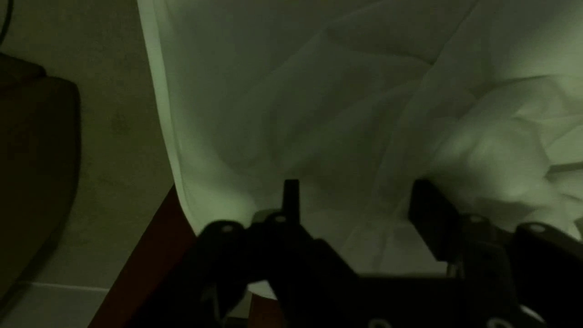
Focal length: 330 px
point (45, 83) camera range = 0.906 m.
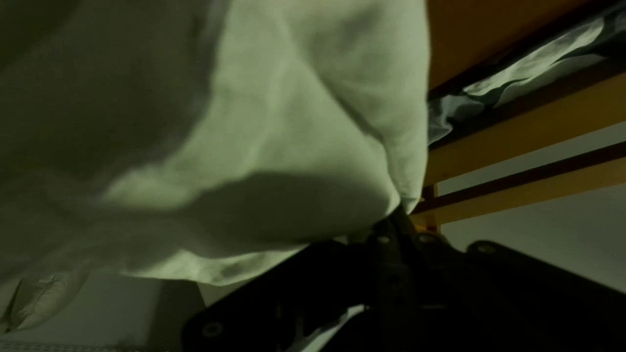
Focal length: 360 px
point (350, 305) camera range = 0.126 m.
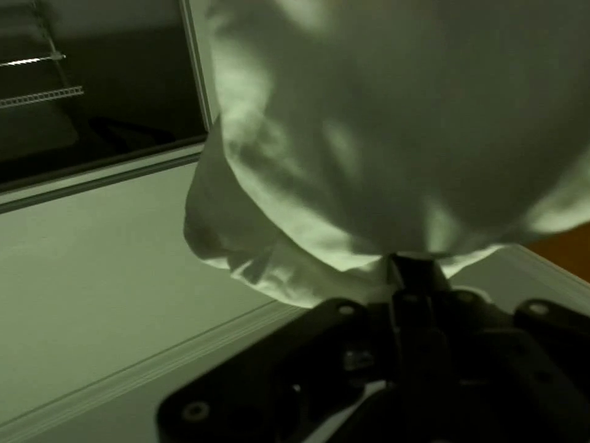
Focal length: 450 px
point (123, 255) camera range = 1.187 m.
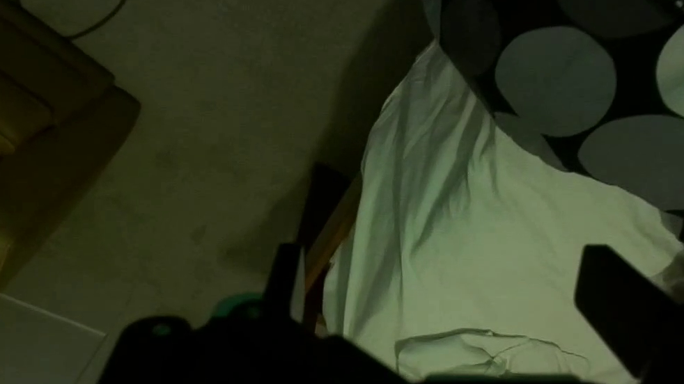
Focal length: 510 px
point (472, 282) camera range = 0.605 m.
